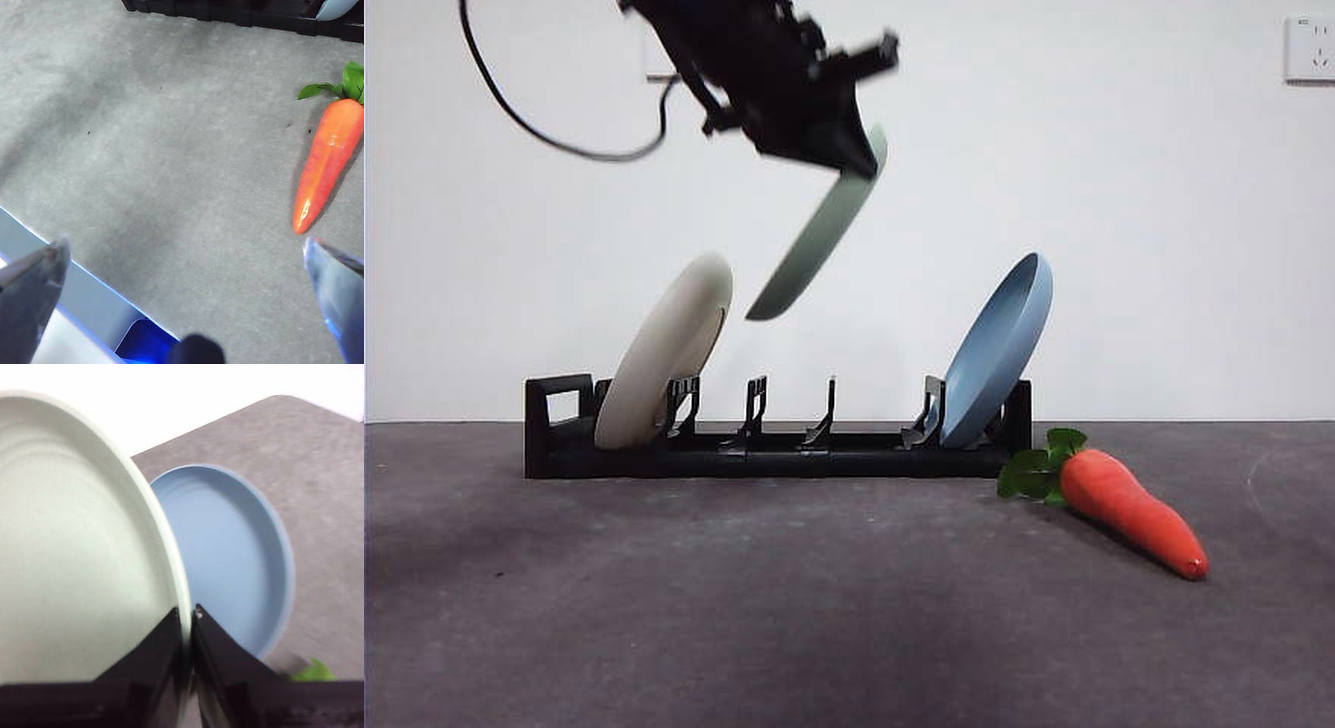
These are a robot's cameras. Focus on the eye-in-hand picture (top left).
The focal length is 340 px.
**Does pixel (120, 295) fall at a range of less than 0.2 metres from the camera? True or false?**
False

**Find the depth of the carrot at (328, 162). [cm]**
32.5 centimetres

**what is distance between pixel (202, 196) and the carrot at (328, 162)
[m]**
0.139 metres

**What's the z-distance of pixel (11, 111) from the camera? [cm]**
58.9 centimetres

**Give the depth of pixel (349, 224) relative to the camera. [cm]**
32.1 centimetres

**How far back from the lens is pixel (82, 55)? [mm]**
586 millimetres

